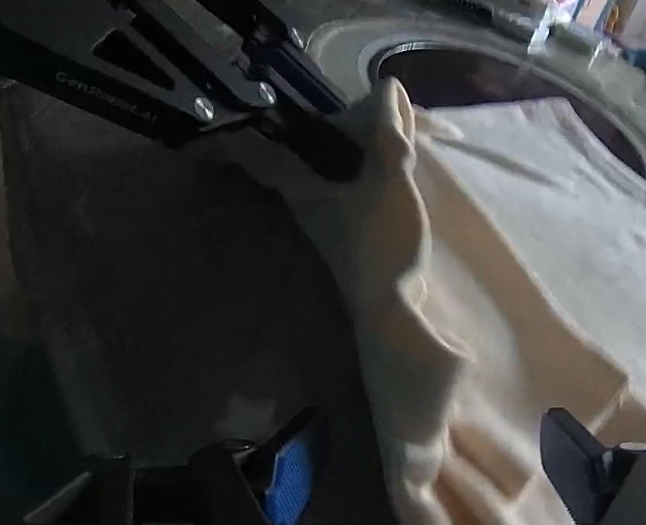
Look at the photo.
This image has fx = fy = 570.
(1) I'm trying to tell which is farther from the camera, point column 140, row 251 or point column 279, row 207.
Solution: point column 279, row 207
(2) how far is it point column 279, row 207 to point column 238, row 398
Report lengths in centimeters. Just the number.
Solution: 10.4
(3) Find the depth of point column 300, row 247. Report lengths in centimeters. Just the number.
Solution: 24.6
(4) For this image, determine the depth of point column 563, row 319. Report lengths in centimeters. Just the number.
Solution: 21.2
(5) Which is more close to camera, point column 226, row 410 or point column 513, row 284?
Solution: point column 226, row 410
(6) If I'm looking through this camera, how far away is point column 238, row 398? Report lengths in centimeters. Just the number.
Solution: 18.6
